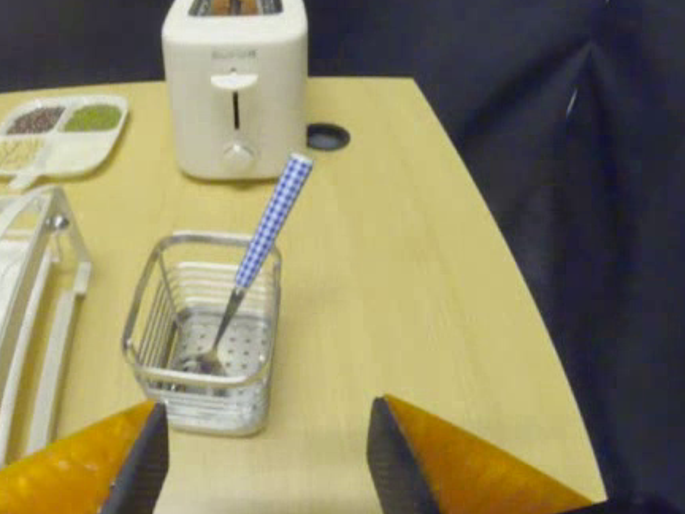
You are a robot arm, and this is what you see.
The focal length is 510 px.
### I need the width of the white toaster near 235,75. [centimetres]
11.8 cm

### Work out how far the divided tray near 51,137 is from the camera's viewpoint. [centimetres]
53.6 cm

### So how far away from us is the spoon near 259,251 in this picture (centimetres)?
28.7 cm

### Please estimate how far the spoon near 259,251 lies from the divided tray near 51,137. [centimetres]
37.0 cm

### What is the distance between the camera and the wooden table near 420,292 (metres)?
0.371 m

